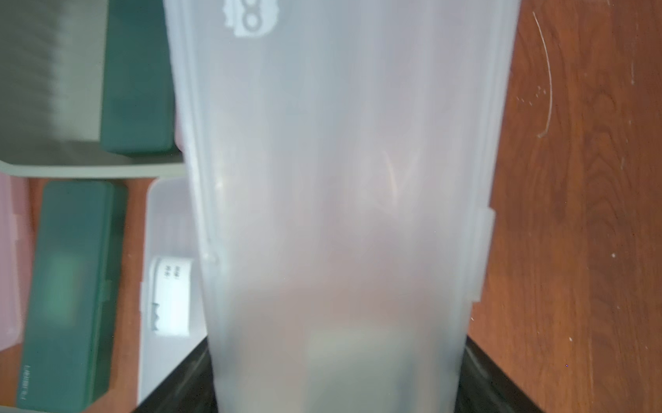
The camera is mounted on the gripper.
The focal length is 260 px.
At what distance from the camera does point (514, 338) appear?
0.235 meters
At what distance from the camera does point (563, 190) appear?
0.239 meters
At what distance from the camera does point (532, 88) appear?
0.249 meters
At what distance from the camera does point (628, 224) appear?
0.232 meters
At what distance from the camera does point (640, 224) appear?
0.231 meters
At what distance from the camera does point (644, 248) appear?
0.229 meters
